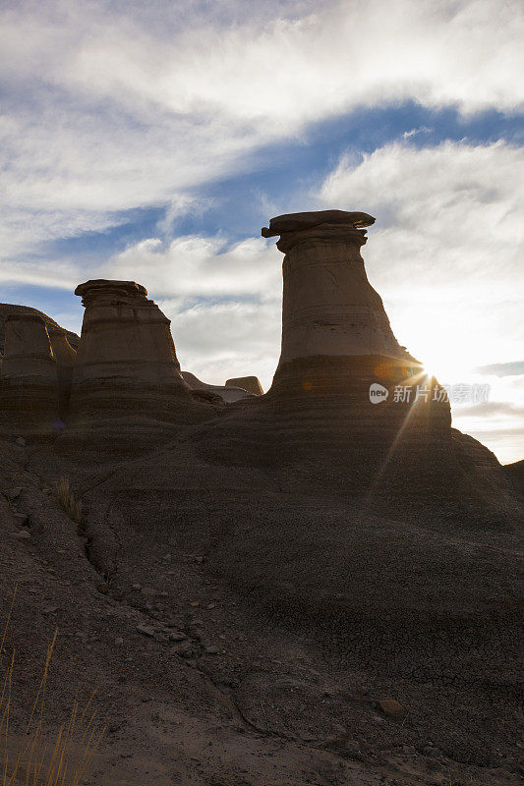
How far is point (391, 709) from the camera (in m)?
5.67
